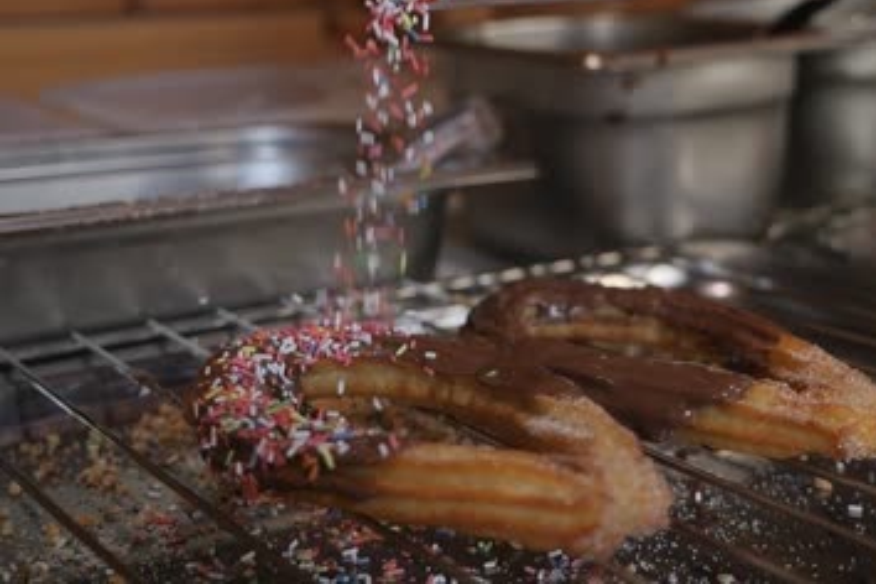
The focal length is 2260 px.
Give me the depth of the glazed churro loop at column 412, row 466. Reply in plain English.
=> From the viewpoint of this photo, the glazed churro loop at column 412, row 466 is 22.5 in away.
